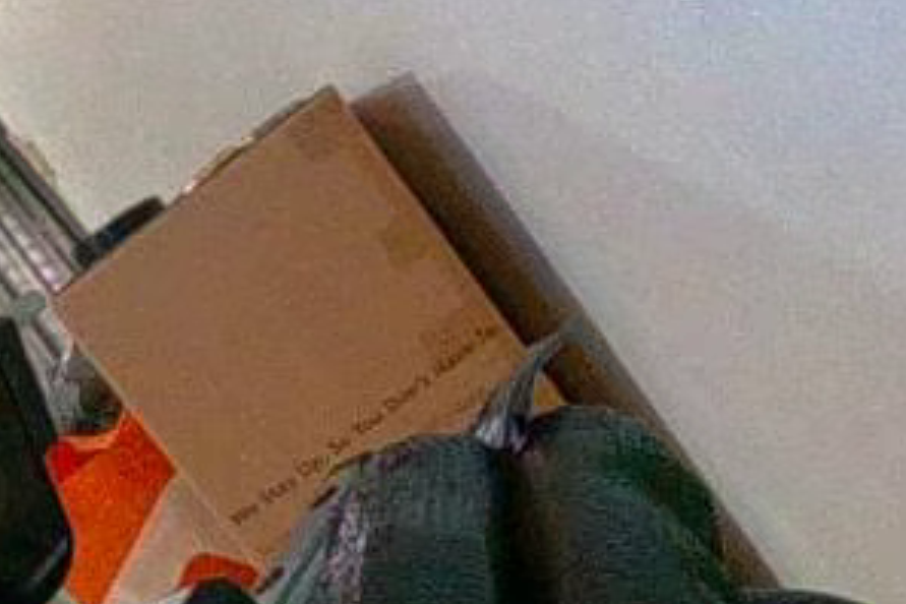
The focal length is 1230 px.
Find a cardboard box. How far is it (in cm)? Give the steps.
Pixel: (288, 324)
Edge pixels: (155, 434), (432, 224)
Size in pixels = sqrt((432 - 155)^2 + (434 - 224)^2) = 348 px
Physical size ≈ 18.2 cm
Distance = focal length * physical size / size in pixels = 1230 * 18.2 / 348 = 64.3 cm
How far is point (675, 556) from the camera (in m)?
0.073
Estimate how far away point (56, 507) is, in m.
0.178
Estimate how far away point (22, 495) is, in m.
0.171
